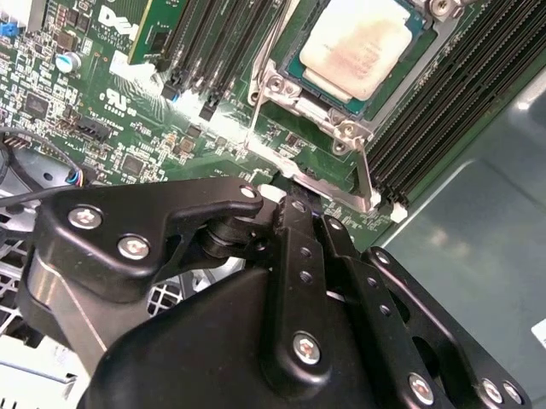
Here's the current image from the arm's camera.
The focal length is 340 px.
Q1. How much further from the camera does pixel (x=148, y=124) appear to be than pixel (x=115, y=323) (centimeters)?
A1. 12.8 cm

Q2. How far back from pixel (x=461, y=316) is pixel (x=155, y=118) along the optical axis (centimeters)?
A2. 3.6 cm

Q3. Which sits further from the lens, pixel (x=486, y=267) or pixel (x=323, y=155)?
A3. pixel (x=323, y=155)

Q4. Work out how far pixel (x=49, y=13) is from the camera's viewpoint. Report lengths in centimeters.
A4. 16.1 cm

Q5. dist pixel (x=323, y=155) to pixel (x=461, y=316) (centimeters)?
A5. 10.8 cm

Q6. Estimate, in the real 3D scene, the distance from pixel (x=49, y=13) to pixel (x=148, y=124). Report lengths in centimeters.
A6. 6.7 cm

